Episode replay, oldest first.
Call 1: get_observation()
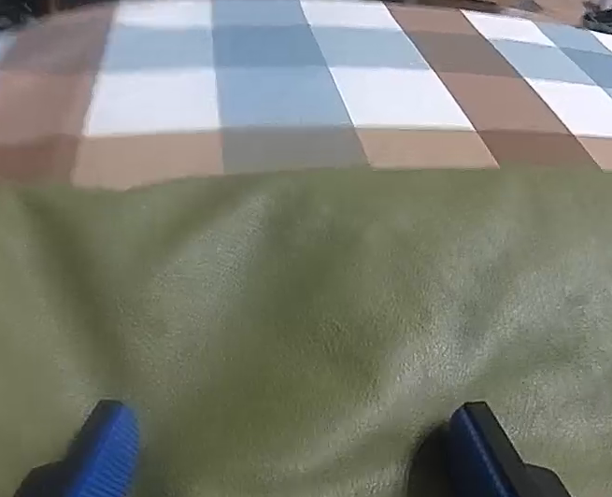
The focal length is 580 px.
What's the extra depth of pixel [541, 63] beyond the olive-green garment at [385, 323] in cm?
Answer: Something like 21.5 cm.
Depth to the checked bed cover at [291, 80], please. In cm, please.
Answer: The checked bed cover at [291, 80] sits about 28.0 cm away.
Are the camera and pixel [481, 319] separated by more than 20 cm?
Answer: No.
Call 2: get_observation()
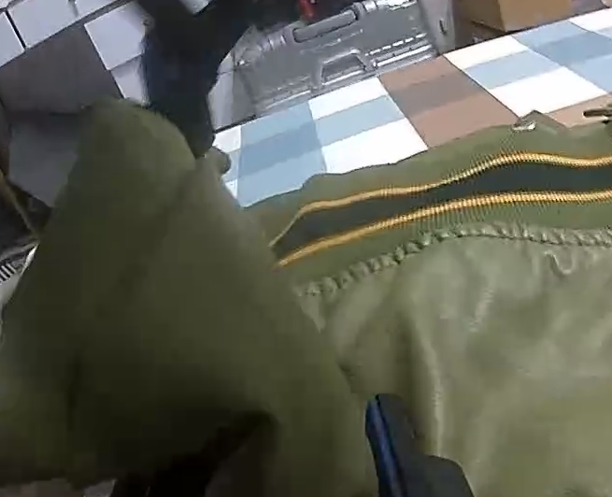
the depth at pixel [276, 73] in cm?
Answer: Roughly 128.4 cm.
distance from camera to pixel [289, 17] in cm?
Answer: 129.6 cm or so.
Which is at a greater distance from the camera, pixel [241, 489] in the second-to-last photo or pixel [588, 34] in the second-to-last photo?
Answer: I think pixel [588, 34] in the second-to-last photo.
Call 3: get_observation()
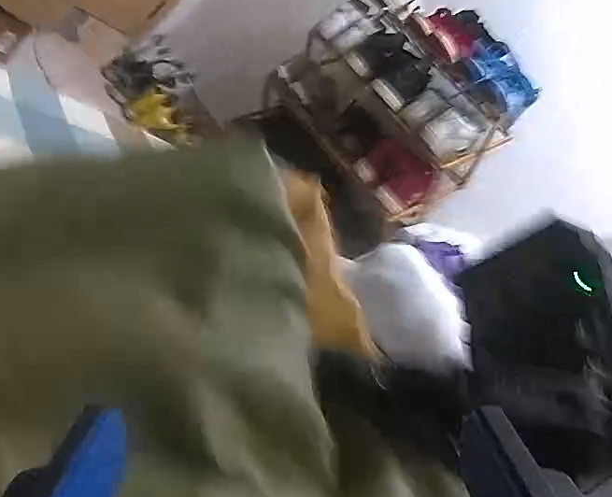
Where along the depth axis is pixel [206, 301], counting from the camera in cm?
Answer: 16.9 cm or so.
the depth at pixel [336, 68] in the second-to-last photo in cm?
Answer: 128.0 cm, roughly.
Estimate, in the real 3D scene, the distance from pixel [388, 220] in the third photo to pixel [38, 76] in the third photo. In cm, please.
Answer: 101.5 cm or so.
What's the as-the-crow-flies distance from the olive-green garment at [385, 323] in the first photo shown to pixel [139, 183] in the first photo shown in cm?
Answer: 12.5 cm or so.
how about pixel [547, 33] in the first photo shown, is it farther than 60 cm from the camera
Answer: No.
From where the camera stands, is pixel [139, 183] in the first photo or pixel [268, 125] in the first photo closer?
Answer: Pixel [139, 183] in the first photo sits closer.
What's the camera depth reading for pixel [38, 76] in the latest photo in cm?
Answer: Its depth is about 136.8 cm.
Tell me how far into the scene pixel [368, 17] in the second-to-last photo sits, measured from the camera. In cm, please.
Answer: 122.9 cm from the camera.
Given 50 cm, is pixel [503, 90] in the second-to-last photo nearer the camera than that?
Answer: Yes.
